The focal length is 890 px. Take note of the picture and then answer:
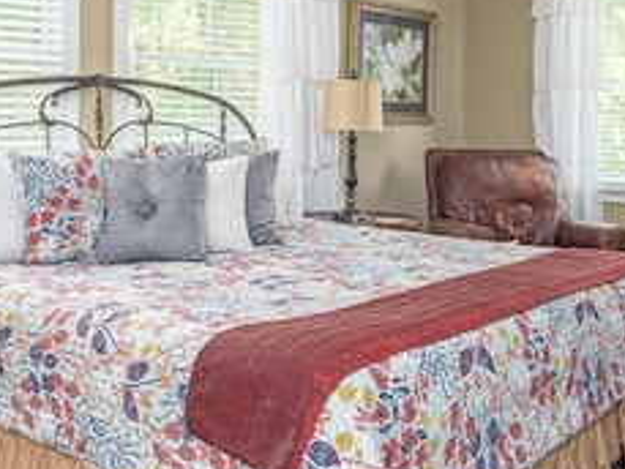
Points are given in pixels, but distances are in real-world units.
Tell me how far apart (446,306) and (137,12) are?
238 cm

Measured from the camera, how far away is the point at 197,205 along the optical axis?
3262 mm

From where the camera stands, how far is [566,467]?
106 inches

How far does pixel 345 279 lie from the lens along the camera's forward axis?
289cm

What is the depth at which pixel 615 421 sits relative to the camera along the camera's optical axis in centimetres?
300

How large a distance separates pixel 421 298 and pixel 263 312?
0.46 metres

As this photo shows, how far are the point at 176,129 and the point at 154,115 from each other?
0.16 m

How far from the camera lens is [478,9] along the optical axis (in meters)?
6.20

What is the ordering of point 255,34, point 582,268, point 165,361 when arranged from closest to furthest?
1. point 165,361
2. point 582,268
3. point 255,34

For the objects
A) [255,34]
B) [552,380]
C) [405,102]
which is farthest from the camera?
[405,102]

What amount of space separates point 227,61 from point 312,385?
2958mm

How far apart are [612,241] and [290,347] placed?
3.24m

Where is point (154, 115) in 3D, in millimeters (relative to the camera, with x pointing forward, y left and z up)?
(4198, 759, 575)

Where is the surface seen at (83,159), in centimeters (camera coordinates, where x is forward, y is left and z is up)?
(327, 85, 29)

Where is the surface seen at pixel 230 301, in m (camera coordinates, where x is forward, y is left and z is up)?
(2.54, 0.23, -0.18)

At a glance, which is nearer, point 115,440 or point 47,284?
point 115,440

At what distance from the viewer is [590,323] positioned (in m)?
2.78

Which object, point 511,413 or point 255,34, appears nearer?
point 511,413

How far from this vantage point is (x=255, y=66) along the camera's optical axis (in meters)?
4.71

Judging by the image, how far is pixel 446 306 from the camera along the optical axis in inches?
96.1

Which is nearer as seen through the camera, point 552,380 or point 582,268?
point 552,380

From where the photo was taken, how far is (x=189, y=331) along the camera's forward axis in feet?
7.27

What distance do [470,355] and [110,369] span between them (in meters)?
0.90
